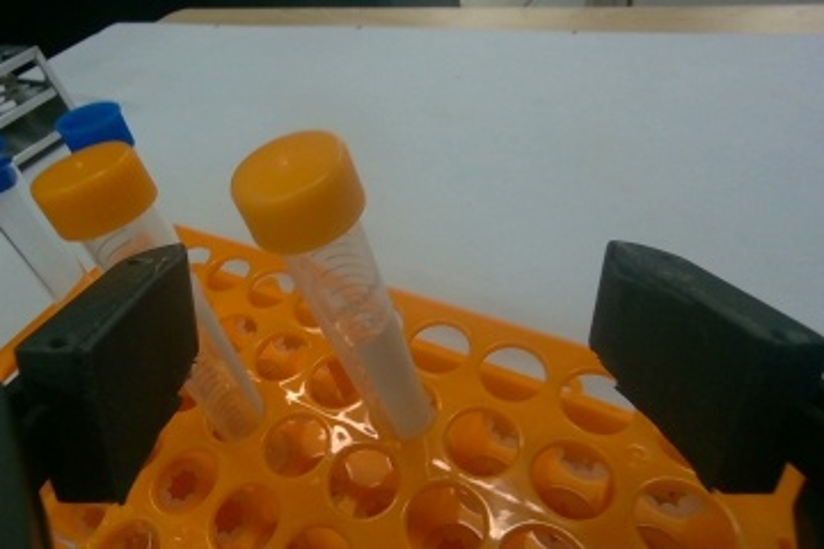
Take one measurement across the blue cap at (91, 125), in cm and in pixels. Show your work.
Real span ≈ 1.6 cm
Opposite edges: (58, 130), (124, 122)
Span in pixels = √((124 − 58)² + (130 − 122)²) = 66 px
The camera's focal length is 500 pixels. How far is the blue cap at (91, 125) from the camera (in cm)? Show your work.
Distance from the camera = focal length × real span / span in pixels = 500 × 1.6 / 66 = 12.1 cm
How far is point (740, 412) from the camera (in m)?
0.064
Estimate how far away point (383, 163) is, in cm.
31.4
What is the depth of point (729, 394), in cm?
6.6
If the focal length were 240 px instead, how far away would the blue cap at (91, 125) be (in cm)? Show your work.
Distance from the camera = focal length × real span / span in pixels = 240 × 1.6 / 66 = 5.8 cm
